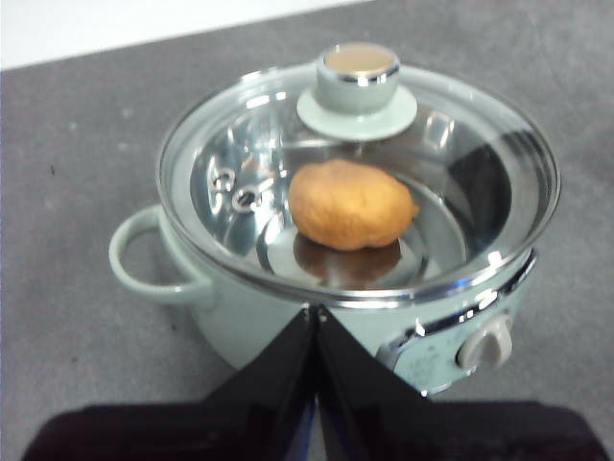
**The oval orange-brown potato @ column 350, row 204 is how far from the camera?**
292 mm

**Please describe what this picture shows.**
A robot gripper is positioned in front of a pale green electric pot with a clear lid, with a rounded orange-brown item inside, on a grey surface.

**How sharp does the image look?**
Slightly soft and grainy.

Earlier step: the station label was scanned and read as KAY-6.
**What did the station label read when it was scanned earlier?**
The station label read KAY-6.

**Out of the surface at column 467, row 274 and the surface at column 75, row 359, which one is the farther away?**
The surface at column 75, row 359

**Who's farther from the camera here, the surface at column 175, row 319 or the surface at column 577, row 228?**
The surface at column 577, row 228

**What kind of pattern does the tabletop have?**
The surface is dark grey with scattered small pale specks.

